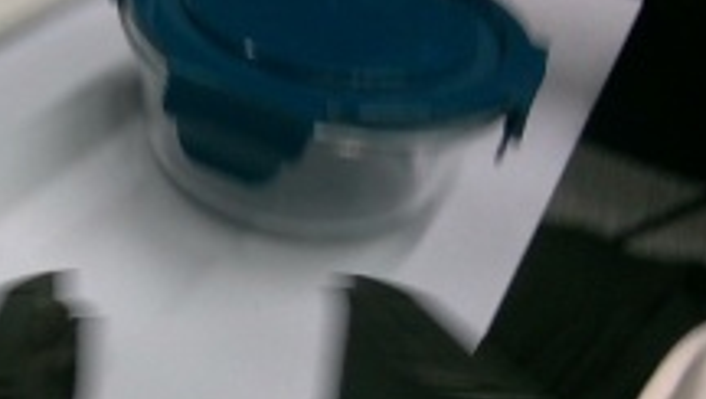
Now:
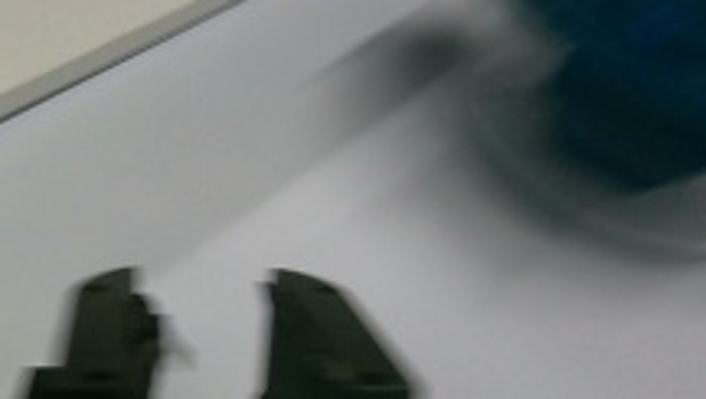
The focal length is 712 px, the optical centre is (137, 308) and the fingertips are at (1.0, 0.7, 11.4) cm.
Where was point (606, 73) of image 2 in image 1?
[199, 89]
